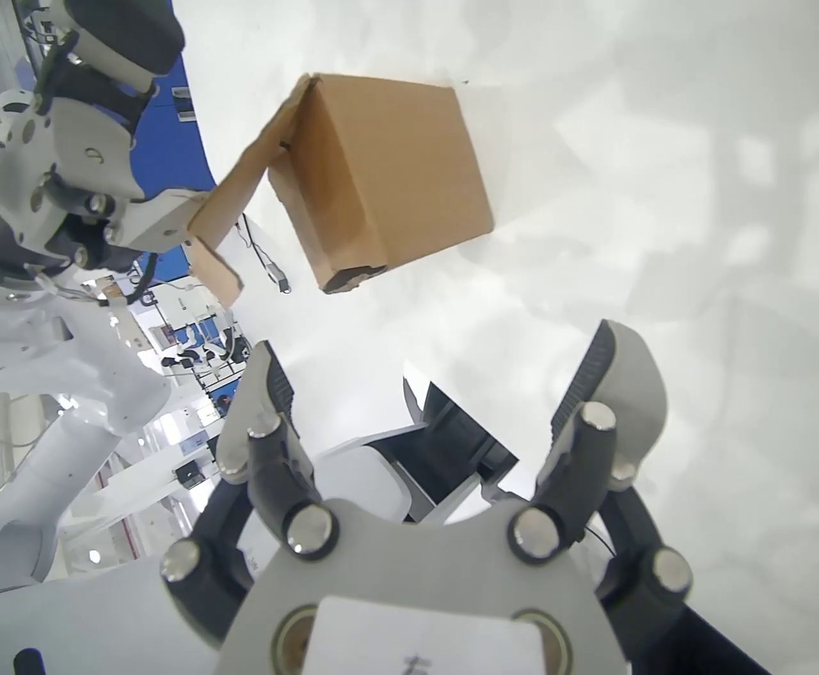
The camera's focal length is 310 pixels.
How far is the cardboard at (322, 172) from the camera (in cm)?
13.1
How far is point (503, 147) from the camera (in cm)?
15.9
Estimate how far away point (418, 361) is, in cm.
29.6
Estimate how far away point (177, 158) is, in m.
0.945
